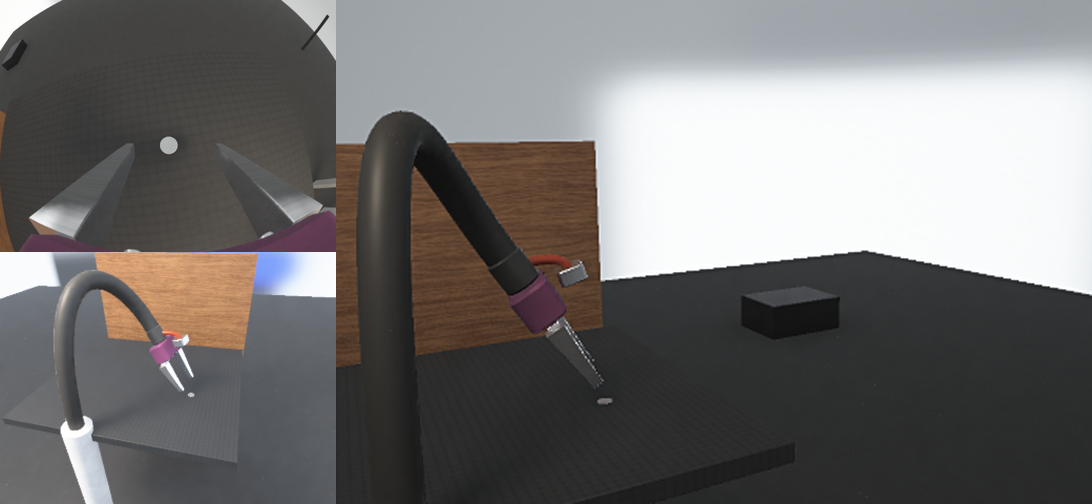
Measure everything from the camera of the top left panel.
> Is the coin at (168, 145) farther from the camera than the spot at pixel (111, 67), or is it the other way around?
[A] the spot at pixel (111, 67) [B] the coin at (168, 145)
[A] the spot at pixel (111, 67)
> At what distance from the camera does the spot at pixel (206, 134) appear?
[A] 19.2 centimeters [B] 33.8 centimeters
[A] 19.2 centimeters
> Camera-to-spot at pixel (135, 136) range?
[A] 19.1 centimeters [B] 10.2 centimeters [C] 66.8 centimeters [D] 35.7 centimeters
[A] 19.1 centimeters
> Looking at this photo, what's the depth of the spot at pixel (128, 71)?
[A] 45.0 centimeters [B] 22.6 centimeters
[B] 22.6 centimeters
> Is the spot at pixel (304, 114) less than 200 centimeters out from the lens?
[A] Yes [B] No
[A] Yes
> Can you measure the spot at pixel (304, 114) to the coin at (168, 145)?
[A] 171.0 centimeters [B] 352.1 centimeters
[A] 171.0 centimeters
